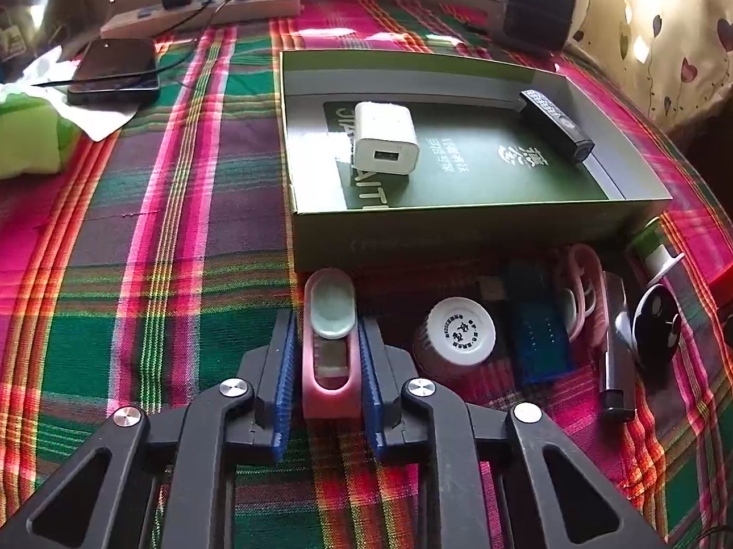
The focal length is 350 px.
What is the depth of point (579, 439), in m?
0.094
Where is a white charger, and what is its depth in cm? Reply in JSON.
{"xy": [384, 130], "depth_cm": 17.2}
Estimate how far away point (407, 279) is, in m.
0.142
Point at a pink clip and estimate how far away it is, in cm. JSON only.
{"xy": [328, 396], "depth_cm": 9.6}
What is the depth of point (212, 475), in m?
0.051
